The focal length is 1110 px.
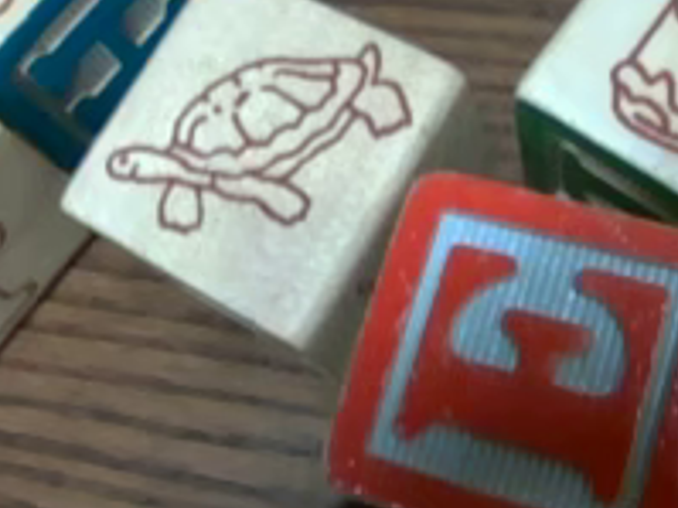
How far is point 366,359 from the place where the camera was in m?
0.095

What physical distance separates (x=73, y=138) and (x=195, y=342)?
2.8cm

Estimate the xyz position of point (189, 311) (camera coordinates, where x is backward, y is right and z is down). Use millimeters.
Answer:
(-134, -18, 7)

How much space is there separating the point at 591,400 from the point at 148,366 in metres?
0.061

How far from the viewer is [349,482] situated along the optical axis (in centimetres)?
9.3

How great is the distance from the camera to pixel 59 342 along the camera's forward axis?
0.137m

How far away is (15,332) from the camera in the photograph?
138 mm

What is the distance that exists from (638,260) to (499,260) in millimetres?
12

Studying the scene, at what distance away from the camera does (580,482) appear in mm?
89

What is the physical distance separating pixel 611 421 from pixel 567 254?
0.048 feet

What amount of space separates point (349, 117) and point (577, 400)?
1.31 inches

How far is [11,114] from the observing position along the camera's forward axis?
0.121m

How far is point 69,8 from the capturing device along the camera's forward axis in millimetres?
119

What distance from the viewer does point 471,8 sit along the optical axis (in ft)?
0.451

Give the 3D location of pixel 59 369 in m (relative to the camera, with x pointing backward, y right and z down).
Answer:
(-0.136, -0.034, 0.014)

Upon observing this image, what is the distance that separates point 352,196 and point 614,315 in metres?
0.025

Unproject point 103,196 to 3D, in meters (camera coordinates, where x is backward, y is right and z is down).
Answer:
(-0.107, -0.023, -0.006)

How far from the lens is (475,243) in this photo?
9.6cm
